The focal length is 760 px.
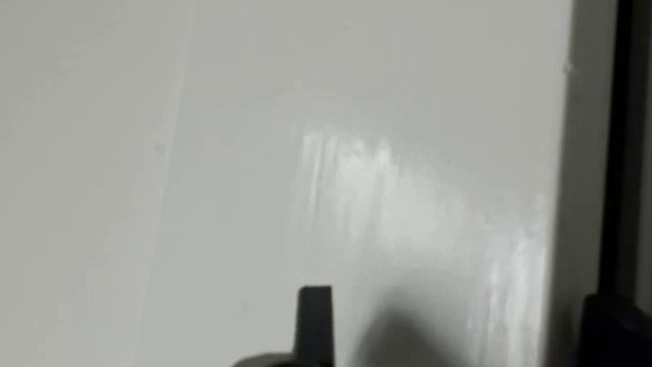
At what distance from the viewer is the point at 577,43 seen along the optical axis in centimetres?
17.9

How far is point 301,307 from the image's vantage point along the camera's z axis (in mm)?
148

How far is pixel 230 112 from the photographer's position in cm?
24.7

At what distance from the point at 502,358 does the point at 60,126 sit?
22.7 centimetres

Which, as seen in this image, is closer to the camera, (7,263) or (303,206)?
(303,206)

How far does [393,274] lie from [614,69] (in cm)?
7.7

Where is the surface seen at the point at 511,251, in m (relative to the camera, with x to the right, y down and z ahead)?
(0.042, 0.015, 0.170)

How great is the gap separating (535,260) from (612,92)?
57 millimetres

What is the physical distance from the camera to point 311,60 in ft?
0.752

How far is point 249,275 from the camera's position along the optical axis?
22.1 centimetres

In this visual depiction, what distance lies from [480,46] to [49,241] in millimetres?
200

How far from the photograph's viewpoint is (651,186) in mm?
182

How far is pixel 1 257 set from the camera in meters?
0.329

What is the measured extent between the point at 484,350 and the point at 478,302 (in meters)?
0.011

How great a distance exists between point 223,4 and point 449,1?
0.093 meters

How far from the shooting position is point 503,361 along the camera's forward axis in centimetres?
16.3

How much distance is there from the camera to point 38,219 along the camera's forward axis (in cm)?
31.7

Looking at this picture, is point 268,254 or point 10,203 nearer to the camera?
point 268,254

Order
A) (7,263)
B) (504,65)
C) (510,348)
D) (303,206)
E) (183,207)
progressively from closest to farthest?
1. (510,348)
2. (504,65)
3. (303,206)
4. (183,207)
5. (7,263)

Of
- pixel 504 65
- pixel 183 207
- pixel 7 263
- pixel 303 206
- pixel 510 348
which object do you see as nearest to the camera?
pixel 510 348

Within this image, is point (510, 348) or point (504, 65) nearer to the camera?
point (510, 348)

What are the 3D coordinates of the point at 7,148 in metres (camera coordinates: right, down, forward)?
(-0.144, -0.015, 0.346)

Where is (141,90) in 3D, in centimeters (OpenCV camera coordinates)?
(-7.0, -3.5, 29.2)
